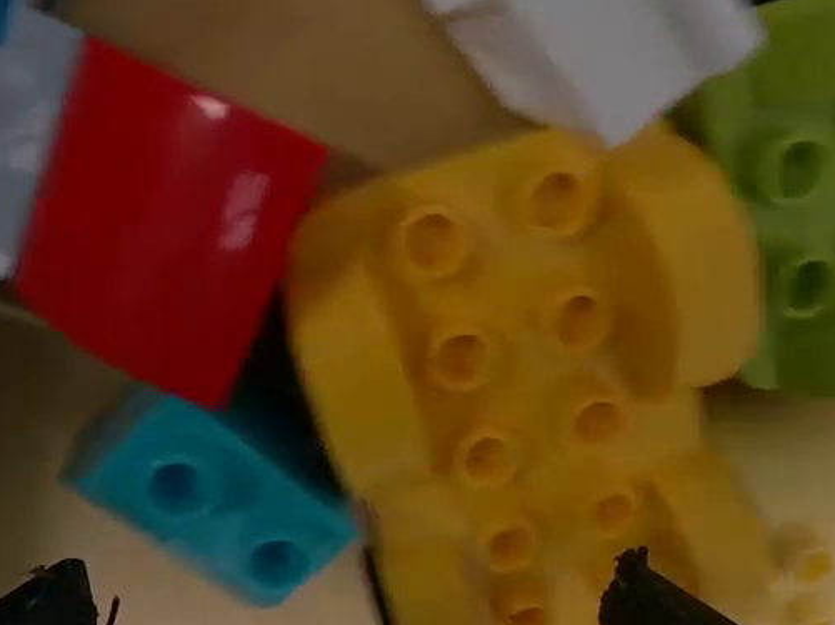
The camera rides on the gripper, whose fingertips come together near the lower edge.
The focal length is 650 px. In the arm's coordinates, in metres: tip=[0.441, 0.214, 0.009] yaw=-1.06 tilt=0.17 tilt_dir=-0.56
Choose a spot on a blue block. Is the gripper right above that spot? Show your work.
Blue block: pixel (165, 462)
Going straight down, the gripper lands at: (325, 501)
Offset right in the picture ≈ -0.024 m
Offset up in the picture ≈ 0.023 m
Picture right, in the arm's axes = (cos(yaw), sin(yaw)) = (cos(-1.06), sin(-1.06)) = (0.489, -0.872)
Picture up, in the arm's axes = (-sin(yaw), cos(yaw)) = (0.872, 0.489)
Move = offset right * picture right + offset up * picture up = -0.024 * (0.489, -0.872) + 0.023 * (0.872, 0.489) = (0.008, 0.032) m
Target = tip + move = (0.441, 0.214) + (0.008, 0.032) = (0.449, 0.246) m
Length of the move = sqrt(0.008^2 + 0.032^2) = 0.033 m
Lined up (within 0.02 m)? 0.033 >= 0.02, so no
